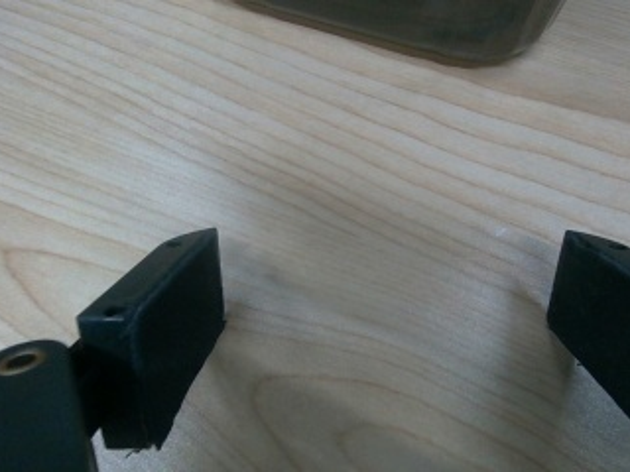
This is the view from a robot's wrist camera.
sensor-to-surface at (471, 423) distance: 3.5 inches
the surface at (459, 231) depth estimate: 4.3 inches
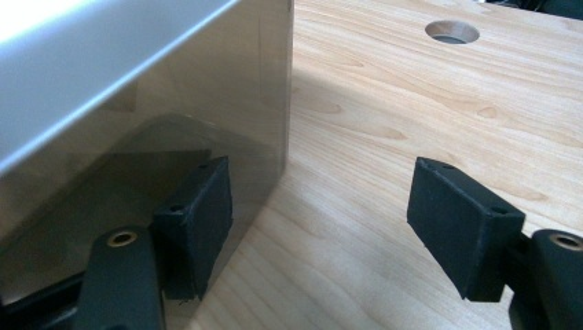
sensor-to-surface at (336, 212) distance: 6.6 inches
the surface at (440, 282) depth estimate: 5.5 inches
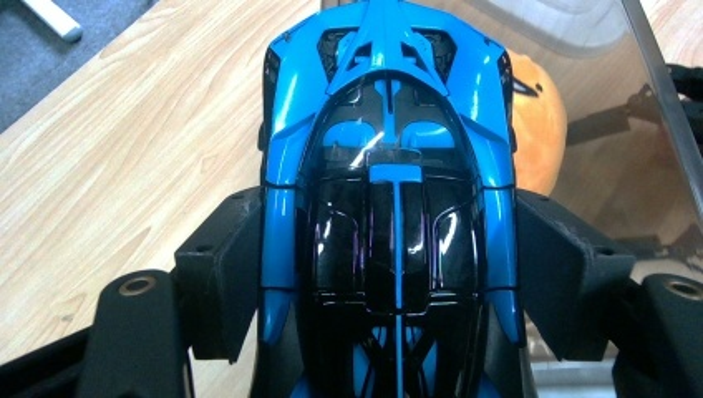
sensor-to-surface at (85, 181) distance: 12.9 inches
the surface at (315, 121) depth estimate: 3.2 inches
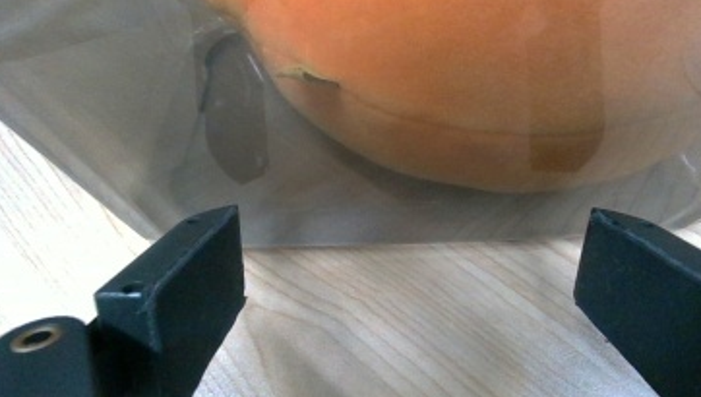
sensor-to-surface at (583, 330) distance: 4.5 inches
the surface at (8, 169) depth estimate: 6.2 inches
